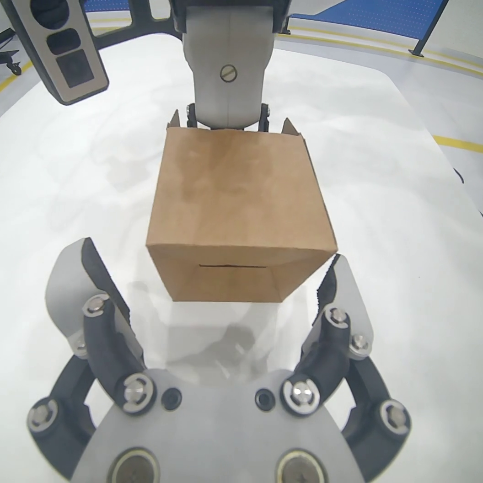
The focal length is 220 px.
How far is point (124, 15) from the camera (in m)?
2.176
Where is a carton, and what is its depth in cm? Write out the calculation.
Position in the image: (239, 215)
Opposite edges: (150, 218), (326, 209)
Size in pixels = sqrt((326 - 150)^2 + (218 - 209)^2) = 176 px
Actual size ≈ 8.2 cm
Depth = focal length * actual size / size in pixels = 220 * 8.2 / 176 = 10.2 cm
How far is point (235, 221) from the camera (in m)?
0.097
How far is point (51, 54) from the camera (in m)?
0.106
